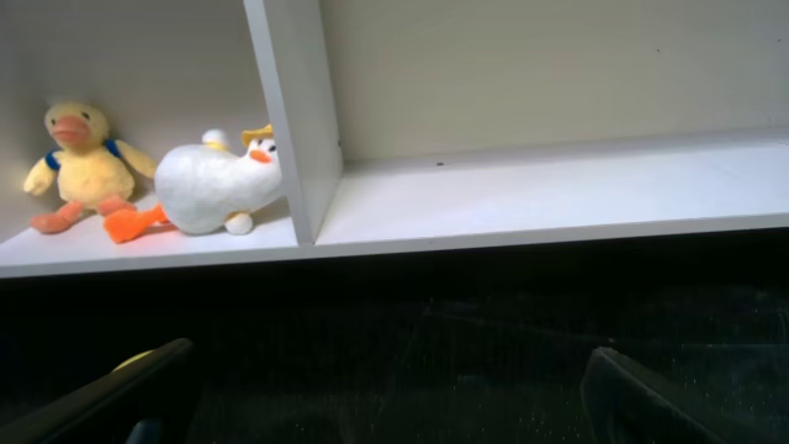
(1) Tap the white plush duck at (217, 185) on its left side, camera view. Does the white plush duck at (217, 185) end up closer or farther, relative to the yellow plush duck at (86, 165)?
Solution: farther
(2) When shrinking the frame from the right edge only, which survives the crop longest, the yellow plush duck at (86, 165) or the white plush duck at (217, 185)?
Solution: the yellow plush duck
